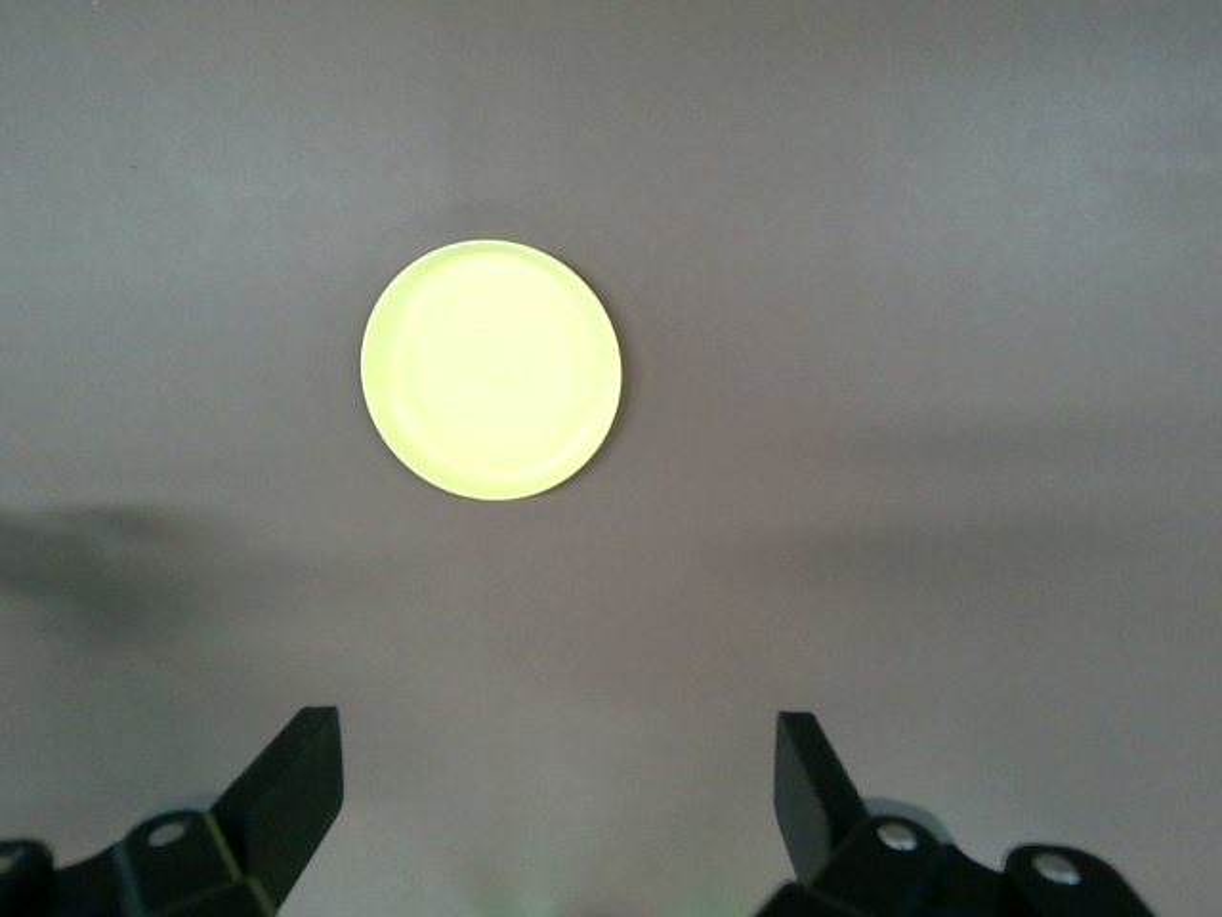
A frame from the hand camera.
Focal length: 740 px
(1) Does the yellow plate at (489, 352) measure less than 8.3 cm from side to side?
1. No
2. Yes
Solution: 1.
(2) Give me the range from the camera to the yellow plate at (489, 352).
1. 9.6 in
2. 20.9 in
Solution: 2.
